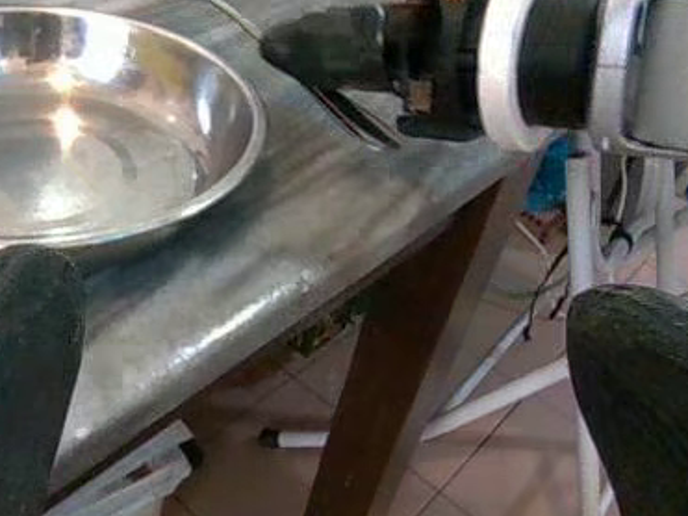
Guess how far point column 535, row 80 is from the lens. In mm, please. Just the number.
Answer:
253
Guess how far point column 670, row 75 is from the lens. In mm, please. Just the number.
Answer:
230
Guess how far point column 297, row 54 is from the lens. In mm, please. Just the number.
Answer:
304
